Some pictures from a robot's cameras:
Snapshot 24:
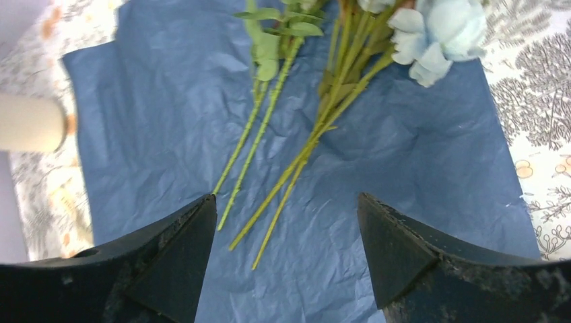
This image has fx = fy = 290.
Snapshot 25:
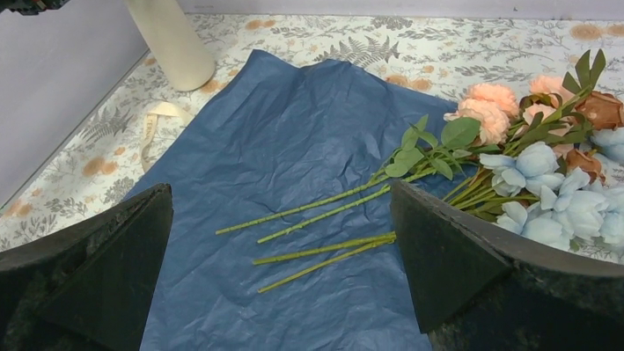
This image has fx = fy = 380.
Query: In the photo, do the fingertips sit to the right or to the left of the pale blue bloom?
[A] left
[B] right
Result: A
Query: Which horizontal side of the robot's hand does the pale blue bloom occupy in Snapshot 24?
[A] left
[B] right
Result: B
